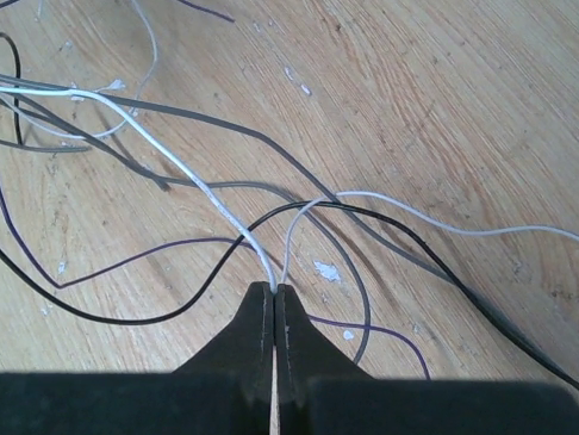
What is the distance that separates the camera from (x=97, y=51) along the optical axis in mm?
315

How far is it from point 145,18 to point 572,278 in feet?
0.967

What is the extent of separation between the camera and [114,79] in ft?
1.010

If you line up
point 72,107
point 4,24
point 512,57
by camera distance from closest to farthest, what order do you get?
point 512,57 → point 72,107 → point 4,24

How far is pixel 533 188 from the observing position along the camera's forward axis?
0.237m

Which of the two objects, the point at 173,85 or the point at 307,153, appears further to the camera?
the point at 173,85

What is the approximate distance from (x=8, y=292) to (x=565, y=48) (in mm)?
357

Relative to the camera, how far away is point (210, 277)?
267 mm

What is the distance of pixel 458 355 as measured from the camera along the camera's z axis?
230mm

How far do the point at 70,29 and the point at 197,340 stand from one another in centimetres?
23.0

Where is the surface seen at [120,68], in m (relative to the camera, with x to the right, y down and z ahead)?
(-0.110, -0.097, 0.308)

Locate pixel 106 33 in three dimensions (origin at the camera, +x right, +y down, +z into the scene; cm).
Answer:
(-12.2, -12.2, 31.6)

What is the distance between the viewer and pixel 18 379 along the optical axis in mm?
33

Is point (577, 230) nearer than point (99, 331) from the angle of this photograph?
Yes

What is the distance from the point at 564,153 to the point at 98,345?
27.9cm

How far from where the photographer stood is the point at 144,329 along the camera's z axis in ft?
0.889

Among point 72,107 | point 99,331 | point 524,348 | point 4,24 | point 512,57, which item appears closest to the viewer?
point 524,348

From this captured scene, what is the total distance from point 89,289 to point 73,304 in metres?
0.015

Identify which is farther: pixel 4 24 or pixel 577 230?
pixel 4 24

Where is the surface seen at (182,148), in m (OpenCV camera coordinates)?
(-0.065, -0.042, 0.287)

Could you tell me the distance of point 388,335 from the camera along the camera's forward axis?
240 mm

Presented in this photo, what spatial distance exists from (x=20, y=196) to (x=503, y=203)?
0.296 meters

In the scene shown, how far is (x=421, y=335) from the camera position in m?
0.236
